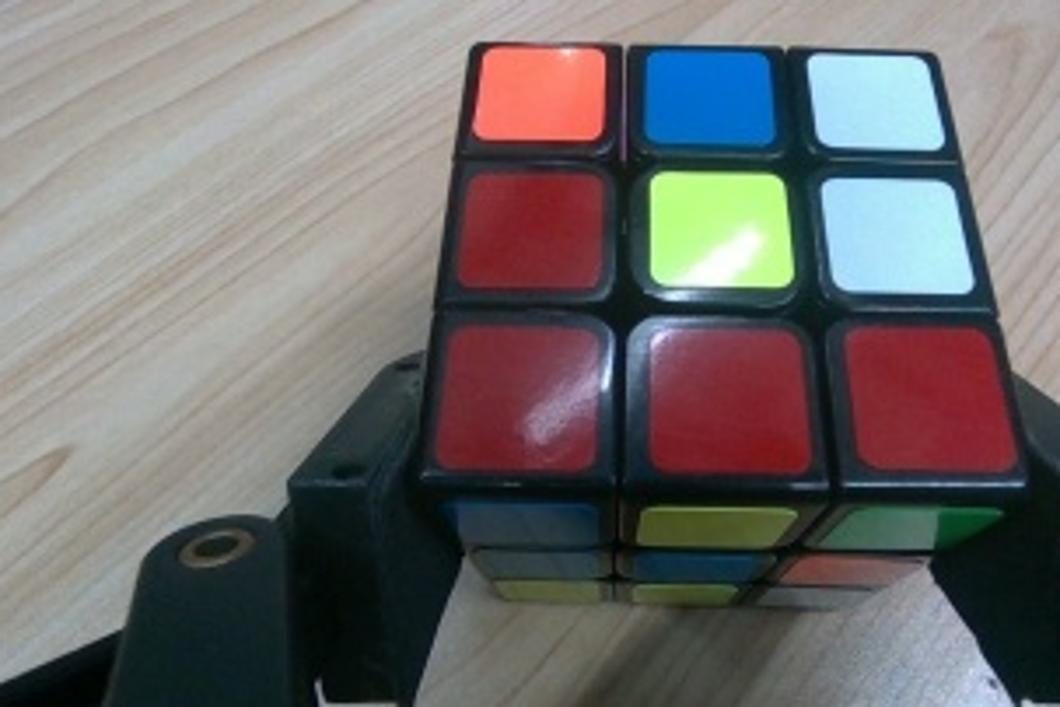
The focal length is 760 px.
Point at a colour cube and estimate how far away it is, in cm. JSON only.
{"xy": [725, 421], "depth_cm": 6.9}
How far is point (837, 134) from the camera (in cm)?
8.3
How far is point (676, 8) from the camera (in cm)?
17.4
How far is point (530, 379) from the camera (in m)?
0.071
